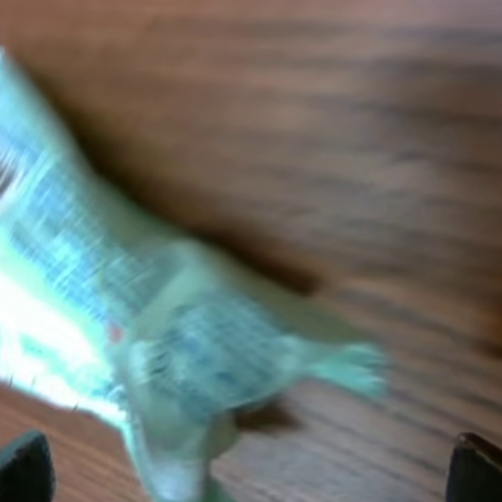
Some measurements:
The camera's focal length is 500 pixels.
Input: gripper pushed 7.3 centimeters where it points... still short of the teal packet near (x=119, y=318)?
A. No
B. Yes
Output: A.
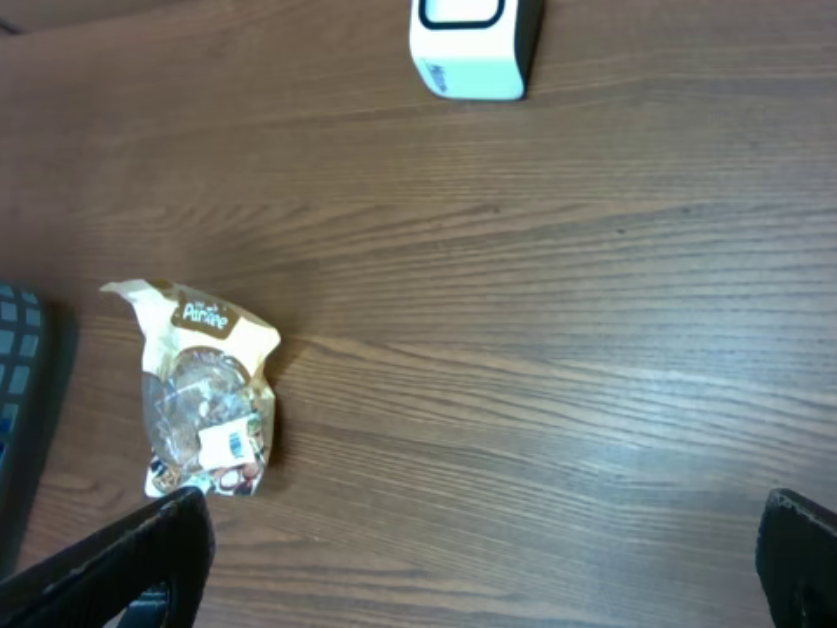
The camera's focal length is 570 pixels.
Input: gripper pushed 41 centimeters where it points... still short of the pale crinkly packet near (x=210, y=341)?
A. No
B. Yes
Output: A.
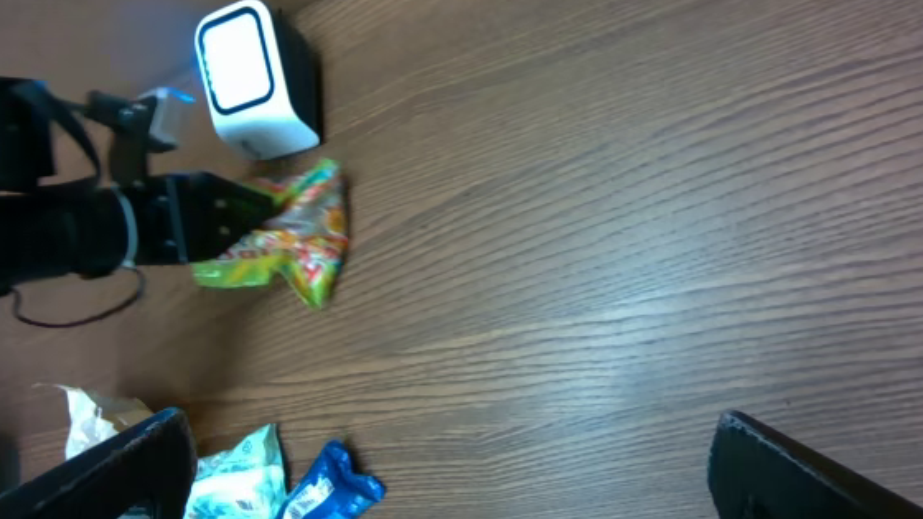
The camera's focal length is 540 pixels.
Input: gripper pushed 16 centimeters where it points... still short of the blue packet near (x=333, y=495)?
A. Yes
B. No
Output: A.
